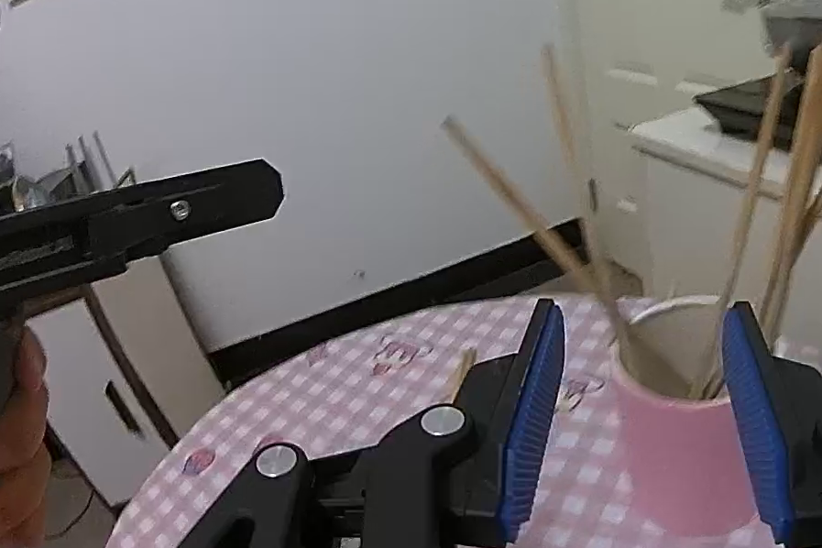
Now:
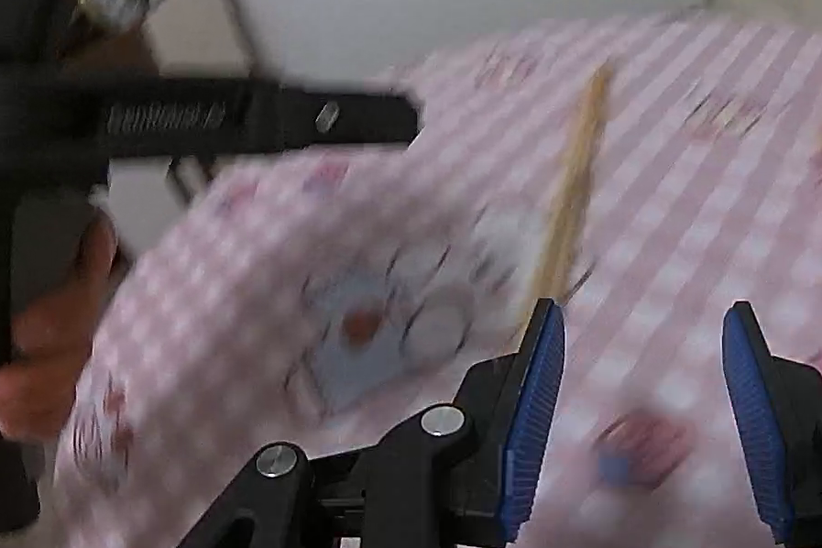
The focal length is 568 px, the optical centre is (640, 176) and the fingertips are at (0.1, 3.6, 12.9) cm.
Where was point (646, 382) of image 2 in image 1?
out of view
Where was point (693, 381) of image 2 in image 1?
out of view
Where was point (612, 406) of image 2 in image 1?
out of view
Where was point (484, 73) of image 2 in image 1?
[378, 359]
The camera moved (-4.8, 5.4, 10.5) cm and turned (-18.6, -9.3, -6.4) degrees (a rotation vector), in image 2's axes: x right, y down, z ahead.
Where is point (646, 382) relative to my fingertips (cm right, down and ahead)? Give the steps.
Same point in image 1: out of view, so can't triangulate
Estimated depth ≈ 18.0 cm
Right of the camera ≈ 0.2 cm
Down from the camera ≈ 6.9 cm
From the fingertips = (right, down, depth) - fingertips = (0.2, 6.9, 18.0) - (0.1, 3.6, 12.9) = (0.1, 3.3, 5.1) cm
Would closing now pinch that exact spot? no
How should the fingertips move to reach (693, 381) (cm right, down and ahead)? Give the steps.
Same point in image 1: out of view, so can't triangulate
Estimated depth ≈ 17.9 cm
Right of the camera ≈ 1.7 cm
Down from the camera ≈ 6.8 cm
From the fingertips = (right, down, depth) - fingertips = (1.7, 6.8, 17.9) - (0.1, 3.6, 12.9) = (1.6, 3.2, 5.0) cm
Would closing now pinch that exact spot? no
